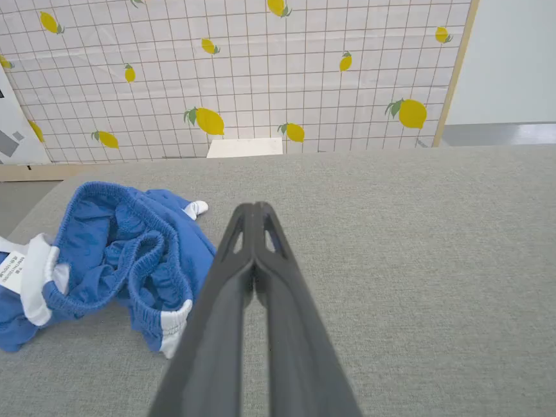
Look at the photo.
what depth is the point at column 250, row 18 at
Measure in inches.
29.9 inches
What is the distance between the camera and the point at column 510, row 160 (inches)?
17.1 inches
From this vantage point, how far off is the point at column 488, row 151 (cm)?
46.1 centimetres
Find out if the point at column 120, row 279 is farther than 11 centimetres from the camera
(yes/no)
Yes
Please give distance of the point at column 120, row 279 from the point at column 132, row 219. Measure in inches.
2.2 inches
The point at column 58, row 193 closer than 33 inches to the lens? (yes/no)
Yes
